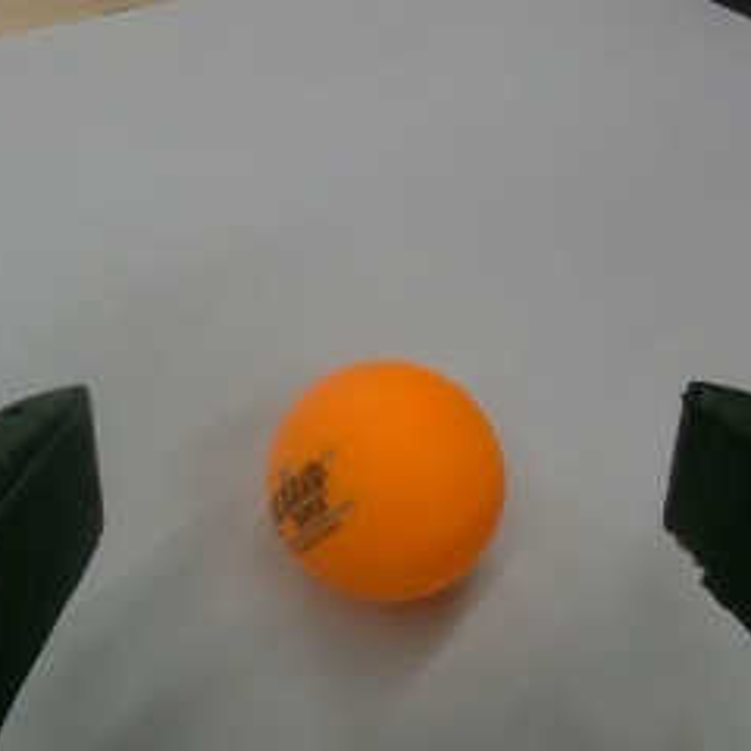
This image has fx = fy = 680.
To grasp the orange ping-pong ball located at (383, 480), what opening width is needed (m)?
0.037 m.
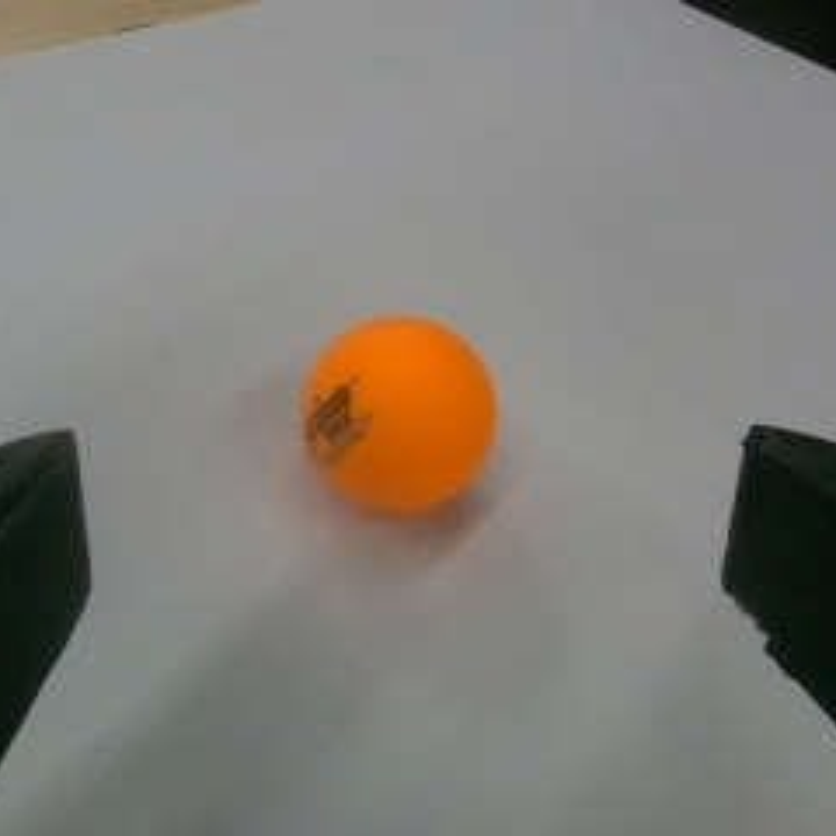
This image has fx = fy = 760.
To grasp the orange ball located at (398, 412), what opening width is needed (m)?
0.038 m.
